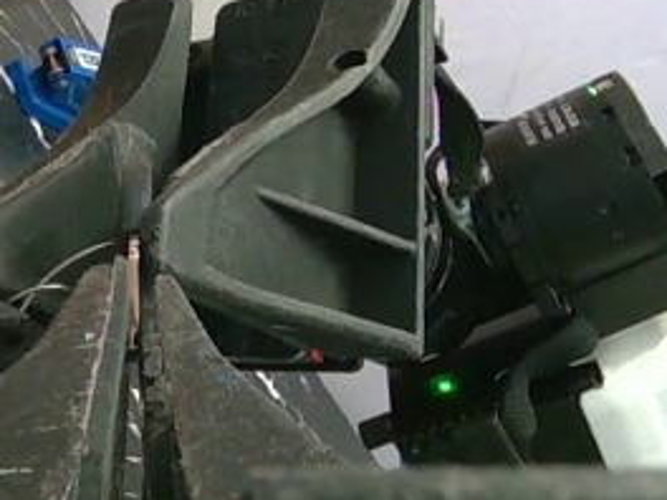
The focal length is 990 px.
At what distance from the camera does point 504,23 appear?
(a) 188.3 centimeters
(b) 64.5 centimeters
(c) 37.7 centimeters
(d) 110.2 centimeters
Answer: b
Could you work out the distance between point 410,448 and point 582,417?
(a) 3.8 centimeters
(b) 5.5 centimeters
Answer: b
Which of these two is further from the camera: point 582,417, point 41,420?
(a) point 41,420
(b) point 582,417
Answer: b
